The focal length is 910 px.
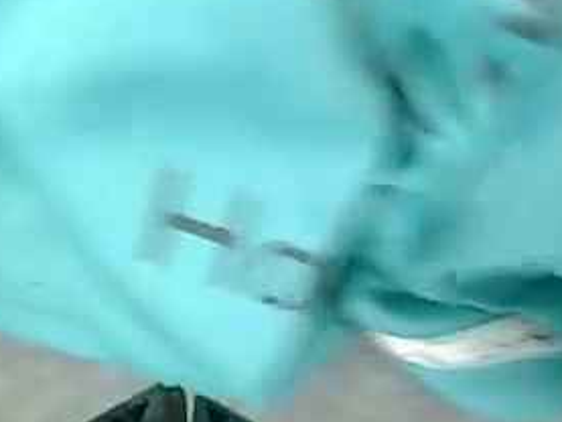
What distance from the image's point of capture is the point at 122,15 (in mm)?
167

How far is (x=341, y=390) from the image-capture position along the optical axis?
0.717ft

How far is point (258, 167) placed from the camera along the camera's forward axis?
172mm

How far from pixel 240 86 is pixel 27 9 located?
0.135 ft

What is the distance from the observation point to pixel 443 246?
0.180 m

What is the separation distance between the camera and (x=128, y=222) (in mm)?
172

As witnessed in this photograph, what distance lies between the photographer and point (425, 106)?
0.178 m

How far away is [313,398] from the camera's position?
0.218 metres

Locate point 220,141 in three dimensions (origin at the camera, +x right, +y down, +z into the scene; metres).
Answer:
(-0.011, -0.013, 0.171)

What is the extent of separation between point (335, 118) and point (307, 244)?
24 millimetres

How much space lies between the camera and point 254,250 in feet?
0.568

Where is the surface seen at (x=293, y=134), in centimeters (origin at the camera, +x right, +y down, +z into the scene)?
(0.2, -1.4, 17.2)

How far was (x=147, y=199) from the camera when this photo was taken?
0.172 meters

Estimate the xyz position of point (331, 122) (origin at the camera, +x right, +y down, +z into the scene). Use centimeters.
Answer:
(0.9, -1.6, 17.2)
